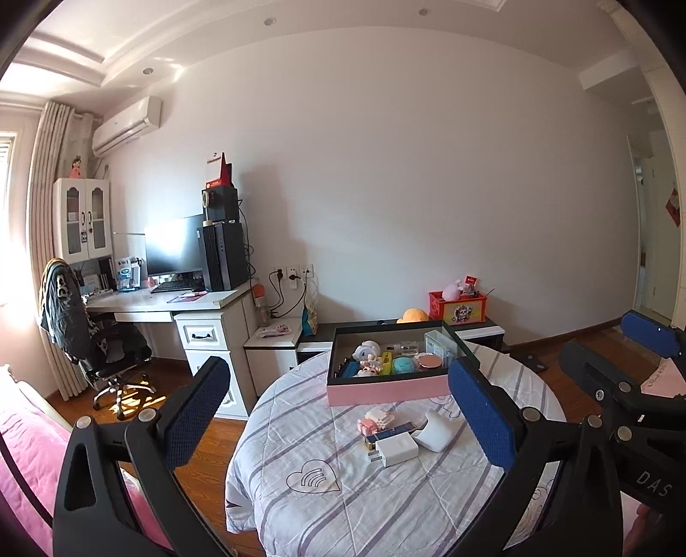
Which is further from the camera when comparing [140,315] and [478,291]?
[478,291]

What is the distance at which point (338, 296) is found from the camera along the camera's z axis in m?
1.68

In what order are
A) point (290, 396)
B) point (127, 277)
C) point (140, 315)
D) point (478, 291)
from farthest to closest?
point (127, 277), point (478, 291), point (140, 315), point (290, 396)

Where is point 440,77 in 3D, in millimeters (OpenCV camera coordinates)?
(744, -1470, 1360)

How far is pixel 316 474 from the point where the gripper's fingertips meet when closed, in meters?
0.27

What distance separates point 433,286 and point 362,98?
1344 millimetres

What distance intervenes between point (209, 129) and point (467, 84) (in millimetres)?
1925

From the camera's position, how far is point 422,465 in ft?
0.91

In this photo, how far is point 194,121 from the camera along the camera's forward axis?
1508 millimetres

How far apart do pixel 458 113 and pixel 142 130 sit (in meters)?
2.44

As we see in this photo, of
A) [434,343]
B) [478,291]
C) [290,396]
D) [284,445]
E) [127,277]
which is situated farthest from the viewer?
[127,277]

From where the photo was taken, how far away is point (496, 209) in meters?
1.52

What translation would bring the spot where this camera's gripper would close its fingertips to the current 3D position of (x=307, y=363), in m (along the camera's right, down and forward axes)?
(-0.068, 0.154, 0.461)

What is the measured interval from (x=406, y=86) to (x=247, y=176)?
1256 mm

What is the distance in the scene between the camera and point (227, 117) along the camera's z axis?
1.50 meters

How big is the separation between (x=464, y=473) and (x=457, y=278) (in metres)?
1.54

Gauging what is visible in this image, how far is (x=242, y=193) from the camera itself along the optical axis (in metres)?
1.59

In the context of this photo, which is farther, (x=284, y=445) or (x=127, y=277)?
(x=127, y=277)

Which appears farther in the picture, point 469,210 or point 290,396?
point 469,210

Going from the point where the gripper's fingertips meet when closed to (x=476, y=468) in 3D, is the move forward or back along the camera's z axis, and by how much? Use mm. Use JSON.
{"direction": "forward", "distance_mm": 116}

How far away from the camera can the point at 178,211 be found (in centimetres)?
163.7

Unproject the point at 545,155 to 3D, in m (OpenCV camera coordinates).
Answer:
(1.628, -0.988, 1.400)

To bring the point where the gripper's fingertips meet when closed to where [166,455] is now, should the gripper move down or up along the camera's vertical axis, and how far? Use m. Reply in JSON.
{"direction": "down", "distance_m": 0.017}

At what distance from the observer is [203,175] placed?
158.3 cm

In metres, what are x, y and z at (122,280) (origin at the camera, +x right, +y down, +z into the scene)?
(-1.826, -0.014, 1.702)

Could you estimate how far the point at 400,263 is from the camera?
1.62 meters

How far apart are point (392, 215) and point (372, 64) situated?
1141mm
